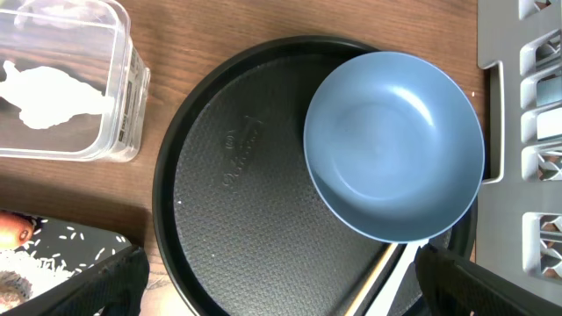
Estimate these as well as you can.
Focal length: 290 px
- fingertip distance (the white tissue at <51, 96>): 301 mm
- sideways offset of the shallow black tray at <205, 204> from fingertips: 82 mm to the left
- side shift to align with the round black tray at <338, 48>: 66 mm to the right
- the shallow black tray at <205, 204> distance along gripper axis: 183 mm
- the round black tray at <338, 48> distance along gripper axis: 291 mm
